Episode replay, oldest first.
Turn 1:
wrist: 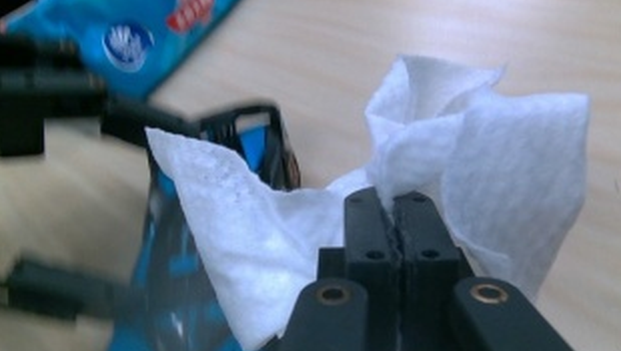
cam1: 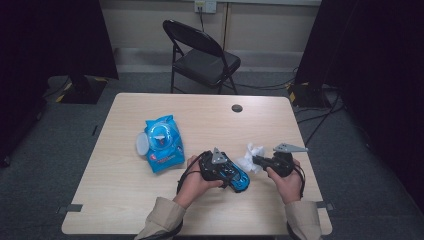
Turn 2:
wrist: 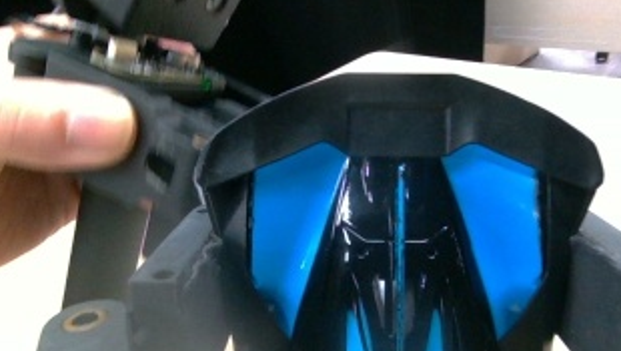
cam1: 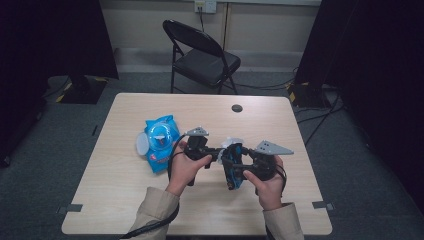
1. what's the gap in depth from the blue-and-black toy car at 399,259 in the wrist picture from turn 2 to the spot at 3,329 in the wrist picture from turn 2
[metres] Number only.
0.291
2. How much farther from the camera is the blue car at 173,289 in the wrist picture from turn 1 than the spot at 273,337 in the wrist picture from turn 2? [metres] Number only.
0.078
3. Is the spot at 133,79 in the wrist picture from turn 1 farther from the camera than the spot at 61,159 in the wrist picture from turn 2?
yes
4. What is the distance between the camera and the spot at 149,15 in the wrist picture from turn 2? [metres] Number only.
0.146
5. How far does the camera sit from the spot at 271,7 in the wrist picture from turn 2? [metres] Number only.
1.203
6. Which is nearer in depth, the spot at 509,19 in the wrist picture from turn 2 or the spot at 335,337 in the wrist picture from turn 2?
spot at 335,337 in the wrist picture from turn 2
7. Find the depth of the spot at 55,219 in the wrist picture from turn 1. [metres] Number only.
0.251
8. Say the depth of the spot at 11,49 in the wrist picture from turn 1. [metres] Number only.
0.177
